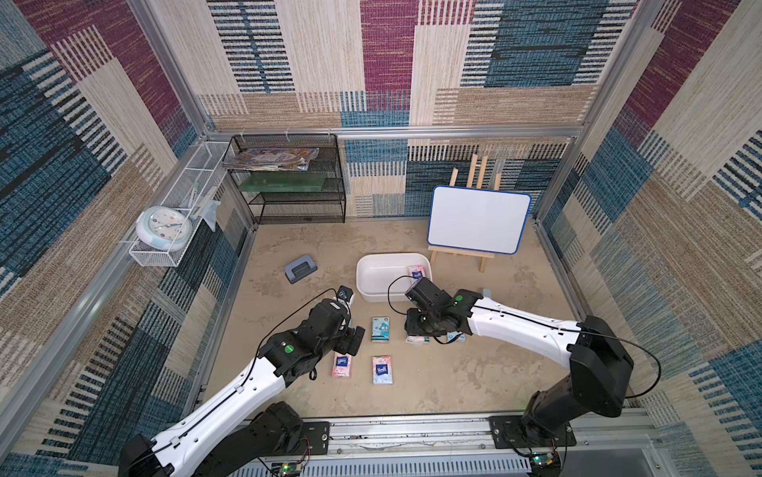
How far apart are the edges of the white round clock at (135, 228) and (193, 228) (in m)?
0.105
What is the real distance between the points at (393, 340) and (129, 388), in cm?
63.9
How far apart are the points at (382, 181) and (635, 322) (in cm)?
87.6
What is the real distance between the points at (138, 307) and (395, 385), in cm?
65.9
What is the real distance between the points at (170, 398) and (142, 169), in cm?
58.4
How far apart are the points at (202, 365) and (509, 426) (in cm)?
89.1
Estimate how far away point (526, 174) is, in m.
1.123
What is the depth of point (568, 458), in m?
0.702
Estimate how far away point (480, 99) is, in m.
0.902
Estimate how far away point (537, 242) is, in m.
1.158
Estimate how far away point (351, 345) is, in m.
0.693
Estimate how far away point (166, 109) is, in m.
0.795
